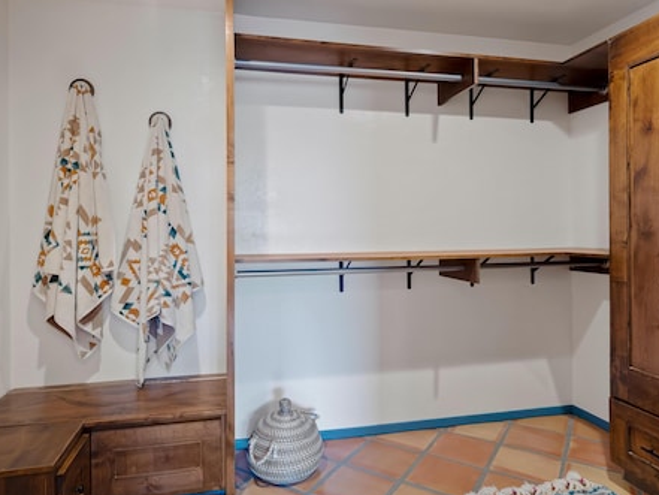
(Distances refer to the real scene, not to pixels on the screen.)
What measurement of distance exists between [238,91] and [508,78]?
161 centimetres

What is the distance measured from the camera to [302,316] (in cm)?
247

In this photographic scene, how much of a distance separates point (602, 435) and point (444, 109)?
6.94ft

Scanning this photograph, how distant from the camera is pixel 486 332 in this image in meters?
2.77

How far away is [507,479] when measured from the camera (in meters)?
2.15

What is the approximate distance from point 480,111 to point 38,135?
246 centimetres

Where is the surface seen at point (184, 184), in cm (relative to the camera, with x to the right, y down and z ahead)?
(-77, -33, 227)

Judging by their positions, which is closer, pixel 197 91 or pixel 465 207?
pixel 197 91

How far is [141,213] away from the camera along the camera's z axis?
212cm

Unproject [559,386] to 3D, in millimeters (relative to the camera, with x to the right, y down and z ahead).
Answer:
(1498, 903, 2909)

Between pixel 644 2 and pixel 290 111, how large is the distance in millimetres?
1964

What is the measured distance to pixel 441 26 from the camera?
8.29 feet

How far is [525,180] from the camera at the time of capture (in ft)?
9.07

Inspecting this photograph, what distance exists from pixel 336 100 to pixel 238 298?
4.05 ft

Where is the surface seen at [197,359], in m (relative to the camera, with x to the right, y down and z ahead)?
(-0.71, 0.60, 2.33)

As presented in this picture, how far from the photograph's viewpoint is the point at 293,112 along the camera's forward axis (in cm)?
238

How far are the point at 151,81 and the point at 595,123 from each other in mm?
2569

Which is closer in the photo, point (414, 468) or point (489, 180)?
point (414, 468)

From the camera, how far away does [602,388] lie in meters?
2.68

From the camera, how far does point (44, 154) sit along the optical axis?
2.11 meters
